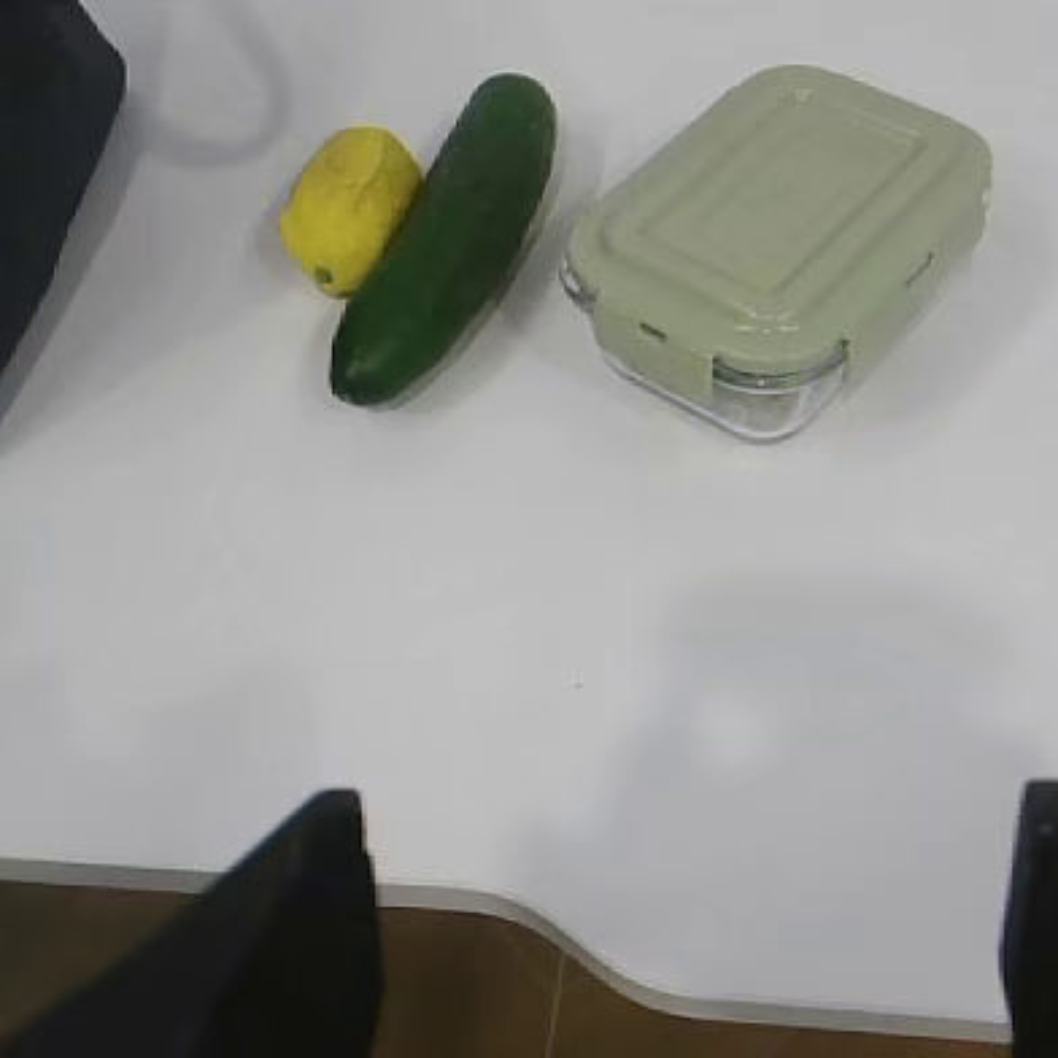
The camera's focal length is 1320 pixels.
Suppose the arm on whichever side of the frame is closer handles the lid. Is that the right-side arm?
Answer: yes
Would a leftward swipe starting at the lemon, as seen by the camera, head toward the lid?
Answer: no
Suppose a robot must pull the lemon, not push it, so it lines up with the image centre. Which side of the lemon should the gripper hold, right or left?
Answer: right
If the lid rested centered on top of the lemon, would it hide the lemon from a camera looking straight down?
Answer: yes
